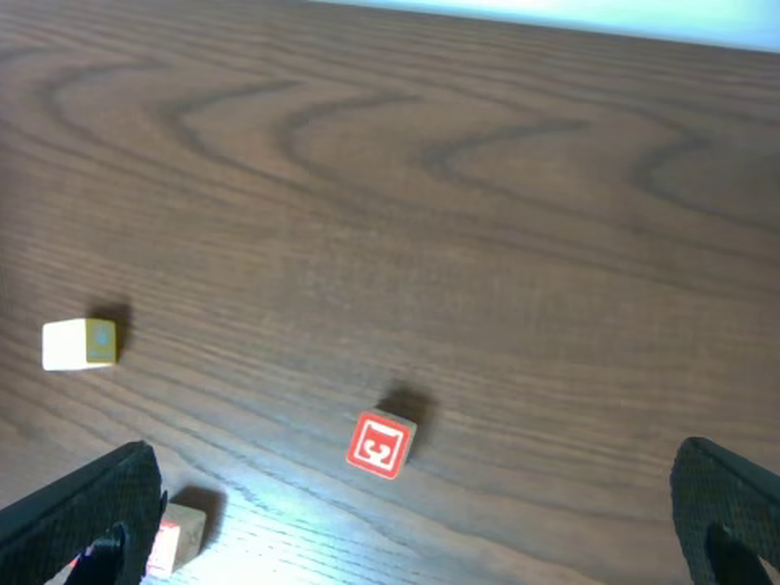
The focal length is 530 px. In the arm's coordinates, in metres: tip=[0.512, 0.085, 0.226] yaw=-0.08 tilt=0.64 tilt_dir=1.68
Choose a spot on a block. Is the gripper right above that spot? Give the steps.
Block: pixel (78, 340)
Going straight down, the gripper lands at: (464, 423)
Gap right in the picture ≈ -0.243 m
Gap up in the picture ≈ 0.050 m
Picture right, in the arm's axes = (cos(yaw), sin(yaw)) = (cos(-0.08), sin(-0.08)) = (0.997, -0.080)
Picture up, in the arm's axes = (-sin(yaw), cos(yaw)) = (0.080, 0.997)
Move = gap right × picture right + gap up × picture up = -0.243 × (0.997, -0.080) + 0.050 × (0.080, 0.997) = (-0.238, 0.069) m
Target = tip + move = (0.512, 0.085) + (-0.238, 0.069) = (0.274, 0.154) m
Length of the move = √((-0.238)² + 0.069²) = 0.248 m
Lined up (within 0.02 m)? 0.248 ≥ 0.02, so no
